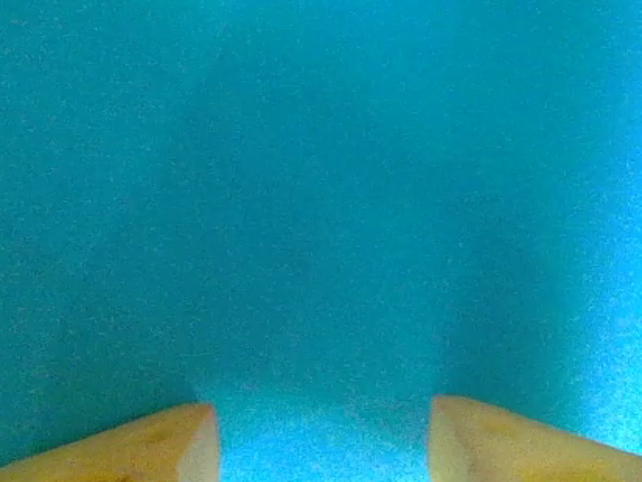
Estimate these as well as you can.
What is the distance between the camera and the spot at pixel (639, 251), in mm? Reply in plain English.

The spot at pixel (639, 251) has a depth from the camera of 111 mm.

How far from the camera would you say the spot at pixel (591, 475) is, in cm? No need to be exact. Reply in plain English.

The estimated depth of the spot at pixel (591, 475) from the camera is 7 cm.

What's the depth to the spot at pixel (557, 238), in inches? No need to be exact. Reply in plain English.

The z-distance from the camera to the spot at pixel (557, 238) is 4 in.

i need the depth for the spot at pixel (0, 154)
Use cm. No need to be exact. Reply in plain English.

The spot at pixel (0, 154) is at a depth of 7 cm.

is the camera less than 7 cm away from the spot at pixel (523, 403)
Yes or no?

No

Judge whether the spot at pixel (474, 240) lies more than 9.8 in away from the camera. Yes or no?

No

